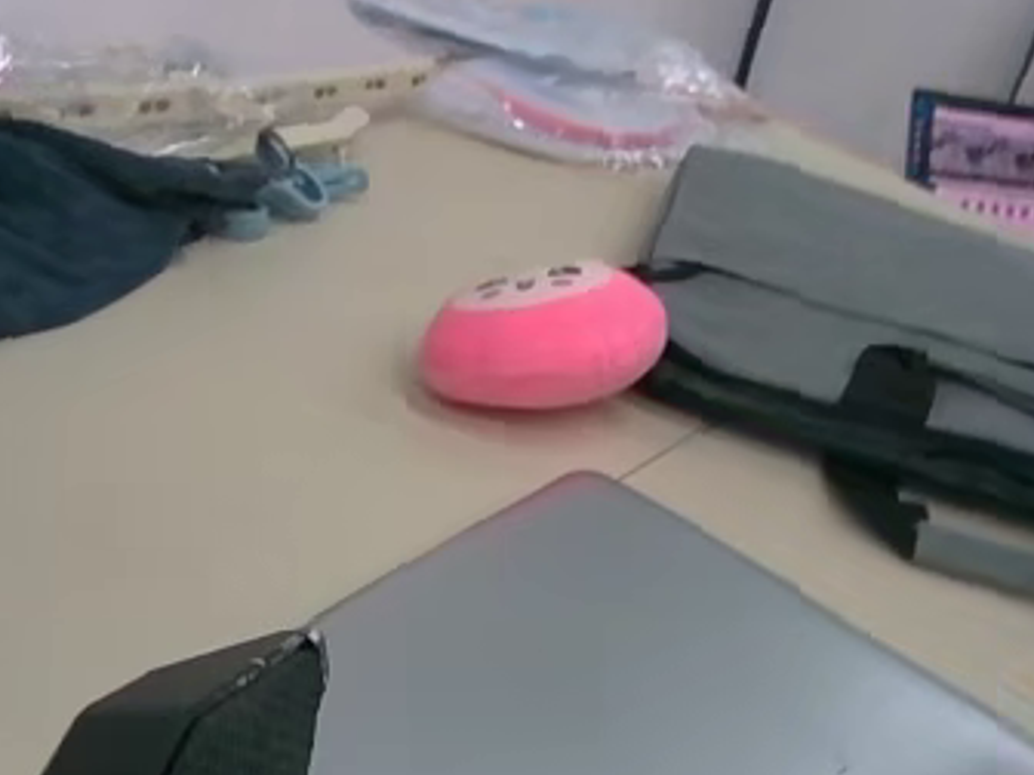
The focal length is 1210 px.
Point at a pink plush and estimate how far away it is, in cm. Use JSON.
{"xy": [558, 336], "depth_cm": 47.6}
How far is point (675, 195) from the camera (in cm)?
68.8
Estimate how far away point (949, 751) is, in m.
0.375
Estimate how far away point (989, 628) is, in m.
0.456
